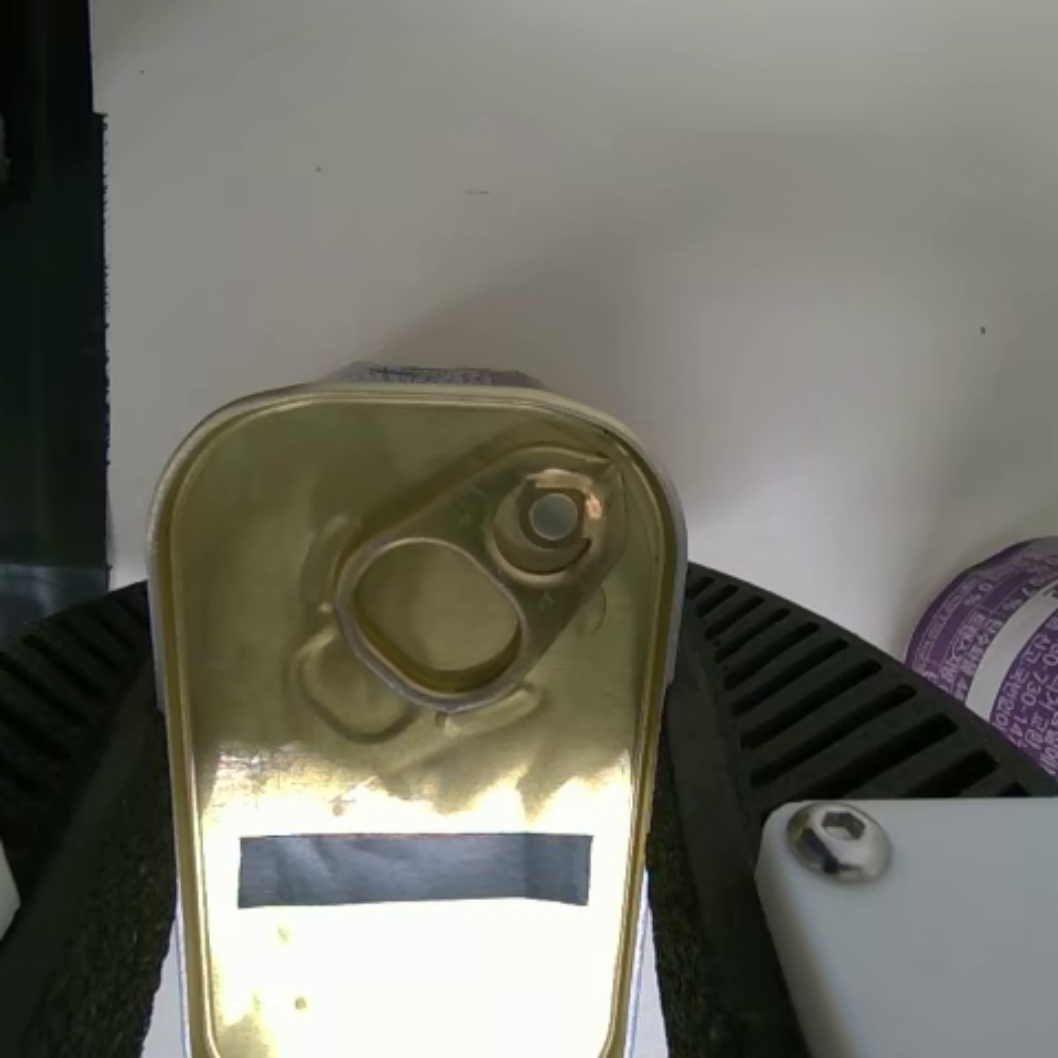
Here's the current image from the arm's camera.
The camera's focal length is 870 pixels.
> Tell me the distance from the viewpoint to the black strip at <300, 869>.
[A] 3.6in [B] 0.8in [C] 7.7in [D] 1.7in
A
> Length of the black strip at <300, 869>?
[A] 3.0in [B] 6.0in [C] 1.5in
C
